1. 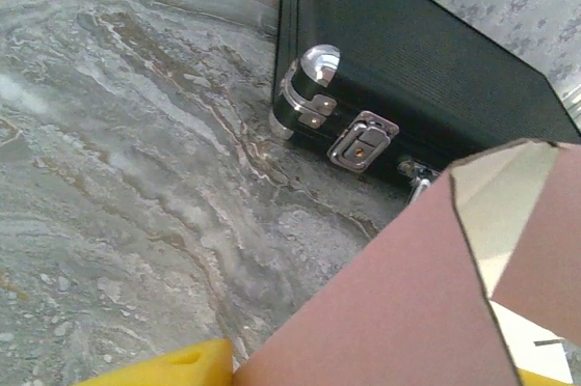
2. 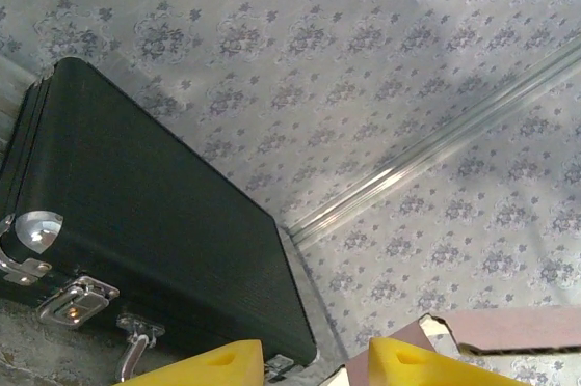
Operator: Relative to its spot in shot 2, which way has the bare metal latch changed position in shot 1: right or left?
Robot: right
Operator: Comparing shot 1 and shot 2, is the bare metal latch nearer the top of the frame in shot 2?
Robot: no
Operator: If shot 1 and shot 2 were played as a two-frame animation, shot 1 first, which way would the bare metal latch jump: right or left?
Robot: left
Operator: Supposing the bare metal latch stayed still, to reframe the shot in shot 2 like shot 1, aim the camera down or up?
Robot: down
